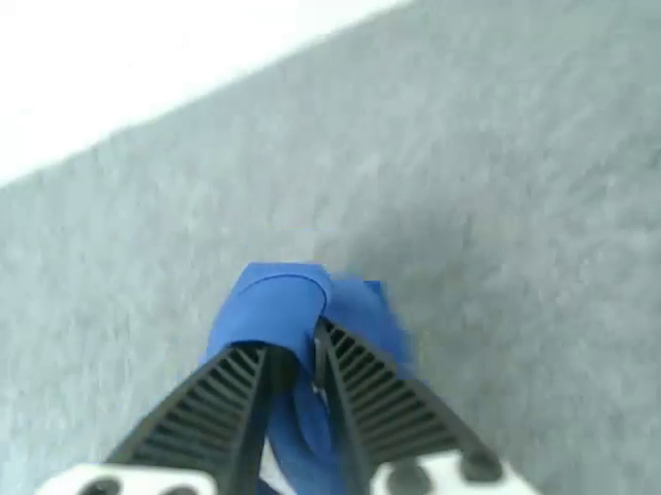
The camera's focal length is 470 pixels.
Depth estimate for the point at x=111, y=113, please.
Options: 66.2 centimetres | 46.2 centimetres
46.2 centimetres
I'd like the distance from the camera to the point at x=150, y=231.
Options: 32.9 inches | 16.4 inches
16.4 inches
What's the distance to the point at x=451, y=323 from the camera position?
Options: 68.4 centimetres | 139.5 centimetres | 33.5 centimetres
33.5 centimetres
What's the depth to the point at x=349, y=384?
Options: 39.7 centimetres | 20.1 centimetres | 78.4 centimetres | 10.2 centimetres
10.2 centimetres
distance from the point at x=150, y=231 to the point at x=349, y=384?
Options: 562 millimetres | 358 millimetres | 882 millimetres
358 millimetres
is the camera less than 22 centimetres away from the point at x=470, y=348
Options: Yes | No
No
